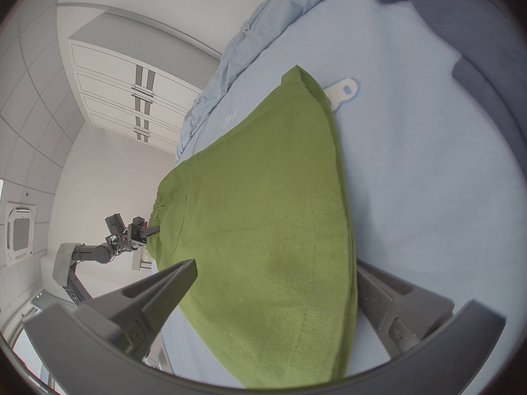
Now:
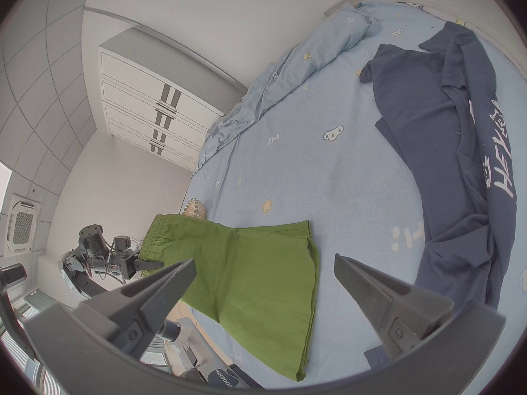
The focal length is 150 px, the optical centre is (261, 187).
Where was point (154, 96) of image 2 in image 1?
[129, 81]
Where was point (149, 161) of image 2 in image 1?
[137, 149]
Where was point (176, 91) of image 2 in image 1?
[150, 72]
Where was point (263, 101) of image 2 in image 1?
[229, 67]
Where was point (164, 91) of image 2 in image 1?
[137, 74]
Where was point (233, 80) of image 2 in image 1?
[217, 53]
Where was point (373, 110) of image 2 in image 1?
[430, 42]
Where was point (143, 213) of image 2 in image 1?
[137, 203]
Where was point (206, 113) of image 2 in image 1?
[183, 92]
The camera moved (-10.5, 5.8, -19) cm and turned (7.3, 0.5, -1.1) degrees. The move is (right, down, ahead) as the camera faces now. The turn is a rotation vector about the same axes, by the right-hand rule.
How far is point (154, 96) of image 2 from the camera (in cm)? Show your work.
In image 1: (129, 81)
Lens distortion: too large to triangulate
Depth by eye: about 119.4 cm
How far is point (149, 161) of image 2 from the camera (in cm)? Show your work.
In image 1: (137, 149)
Lens distortion: too large to triangulate
Depth by eye: about 268.6 cm
